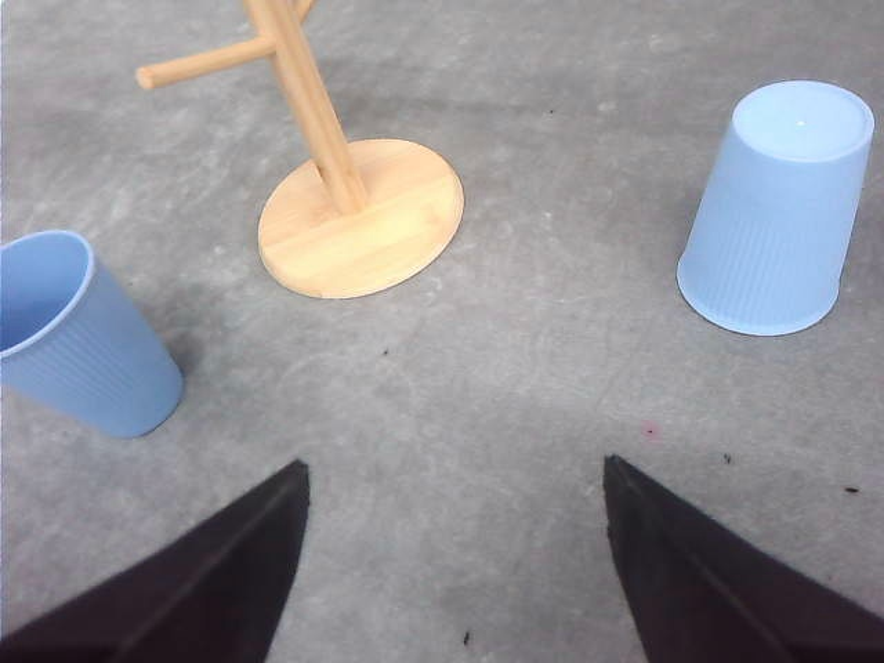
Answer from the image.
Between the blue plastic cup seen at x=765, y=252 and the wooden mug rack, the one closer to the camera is the blue plastic cup.
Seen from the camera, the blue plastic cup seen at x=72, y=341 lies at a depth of 30.5cm.
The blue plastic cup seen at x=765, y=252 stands 10.8cm high.
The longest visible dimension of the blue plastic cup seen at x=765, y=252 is 12.5cm.
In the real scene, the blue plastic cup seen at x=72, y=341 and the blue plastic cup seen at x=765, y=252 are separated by 33.7cm, point to point.
